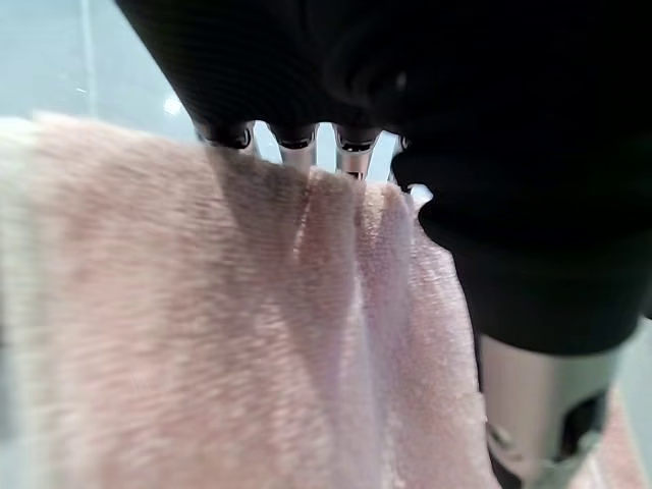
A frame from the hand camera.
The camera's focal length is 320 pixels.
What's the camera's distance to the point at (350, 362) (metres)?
Its depth is about 0.146 m.

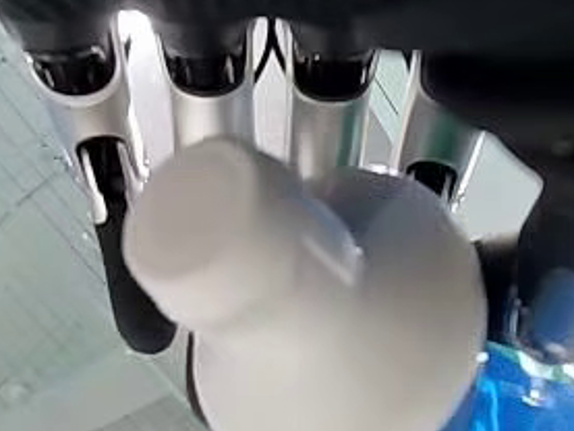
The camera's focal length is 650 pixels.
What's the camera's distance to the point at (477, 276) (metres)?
Its depth is about 0.107 m.

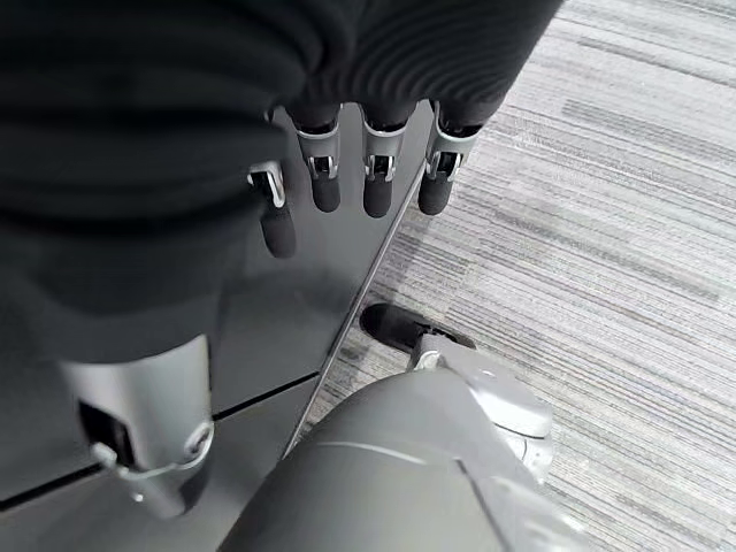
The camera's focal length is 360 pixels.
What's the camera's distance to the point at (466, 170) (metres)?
Its depth is about 0.616 m.

